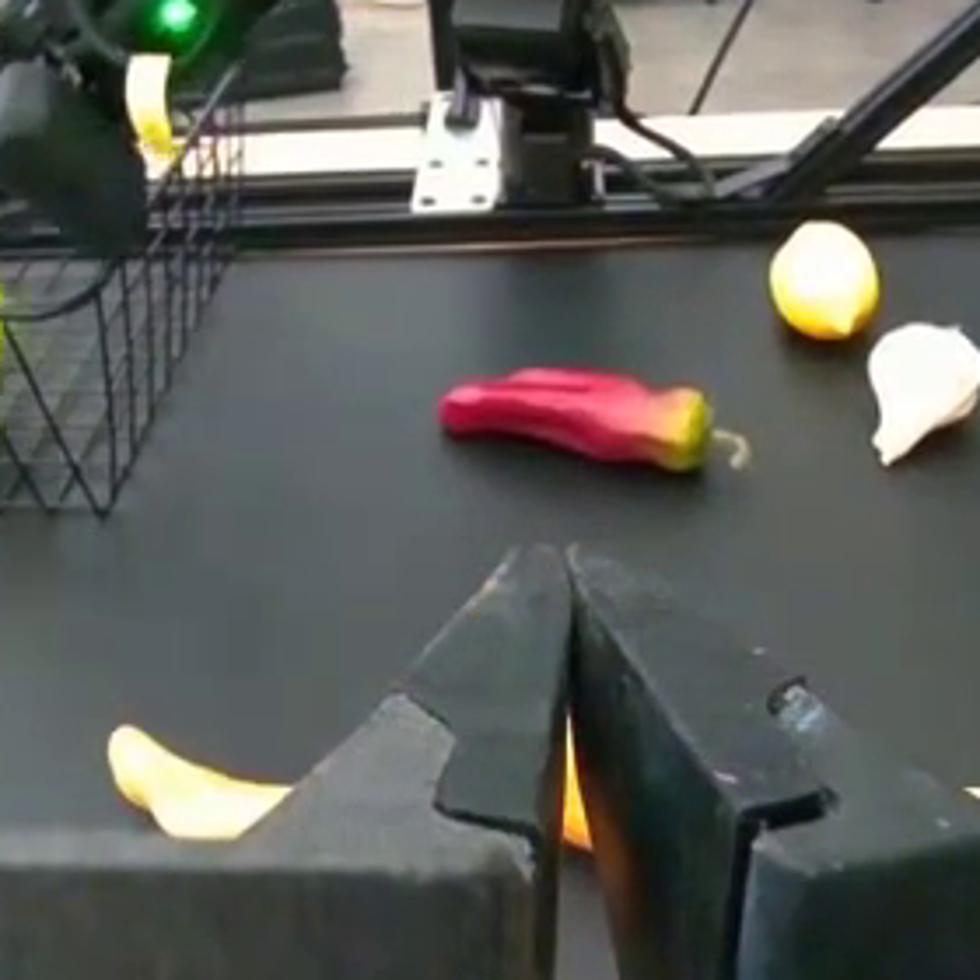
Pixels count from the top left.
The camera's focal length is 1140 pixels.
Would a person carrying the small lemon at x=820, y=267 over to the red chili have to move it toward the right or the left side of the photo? Left
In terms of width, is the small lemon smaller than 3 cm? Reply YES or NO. NO
